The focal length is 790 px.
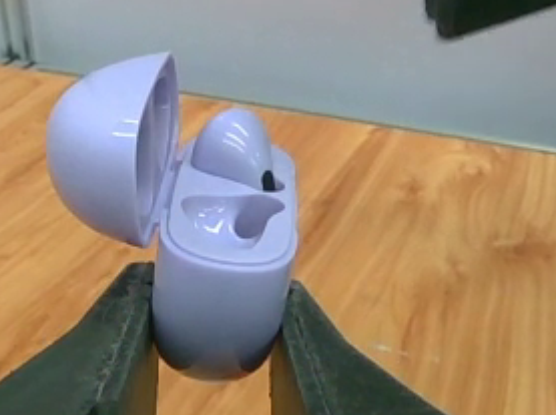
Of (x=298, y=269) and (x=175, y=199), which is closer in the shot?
(x=175, y=199)

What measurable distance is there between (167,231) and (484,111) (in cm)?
71.4

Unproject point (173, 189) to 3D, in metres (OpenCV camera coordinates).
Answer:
(-0.016, -0.003, 0.121)

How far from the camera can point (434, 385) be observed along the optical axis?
438 millimetres

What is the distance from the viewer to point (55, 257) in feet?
1.765

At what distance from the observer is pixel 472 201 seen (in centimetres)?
60.9

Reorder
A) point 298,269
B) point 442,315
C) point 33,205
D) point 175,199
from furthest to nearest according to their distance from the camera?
point 33,205 → point 298,269 → point 442,315 → point 175,199

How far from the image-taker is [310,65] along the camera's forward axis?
0.826 meters

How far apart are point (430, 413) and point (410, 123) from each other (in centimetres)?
75.3

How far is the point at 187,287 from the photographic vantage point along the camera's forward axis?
0.108 m

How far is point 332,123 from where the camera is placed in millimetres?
728

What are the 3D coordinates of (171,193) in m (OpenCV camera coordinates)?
(-0.017, -0.002, 0.121)

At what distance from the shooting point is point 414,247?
556mm

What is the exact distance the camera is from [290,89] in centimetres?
84.8

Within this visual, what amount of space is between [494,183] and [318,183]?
140 mm

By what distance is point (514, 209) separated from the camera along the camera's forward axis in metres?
0.601

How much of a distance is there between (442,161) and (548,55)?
16.9 cm

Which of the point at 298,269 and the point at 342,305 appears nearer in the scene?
the point at 342,305

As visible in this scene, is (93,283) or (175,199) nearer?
(175,199)

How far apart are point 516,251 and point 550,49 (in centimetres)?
26.9

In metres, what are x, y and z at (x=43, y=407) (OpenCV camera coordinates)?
(-0.025, 0.021, 0.081)

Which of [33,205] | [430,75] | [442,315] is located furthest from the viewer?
[430,75]

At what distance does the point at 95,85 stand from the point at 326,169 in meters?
0.544
